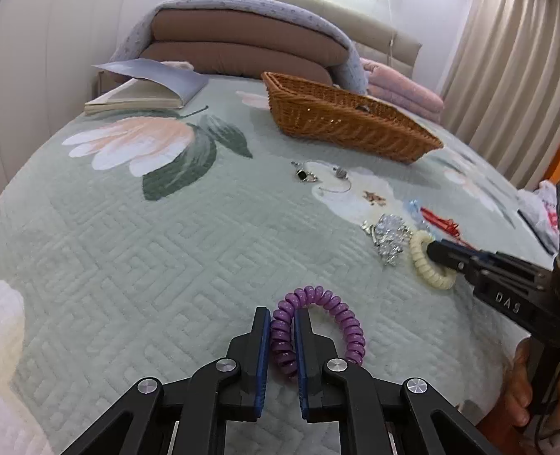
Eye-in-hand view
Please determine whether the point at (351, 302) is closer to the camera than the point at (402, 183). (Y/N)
Y
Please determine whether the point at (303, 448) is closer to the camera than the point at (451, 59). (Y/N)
Y
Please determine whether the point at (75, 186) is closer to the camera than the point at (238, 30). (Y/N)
Y
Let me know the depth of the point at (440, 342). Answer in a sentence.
The scene depth at the point at (440, 342) is 13.5 centimeters.
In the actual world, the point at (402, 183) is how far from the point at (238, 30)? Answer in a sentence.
Measured in 3D, the distance from the point at (402, 183) to the point at (238, 30) is 64.5 centimeters.
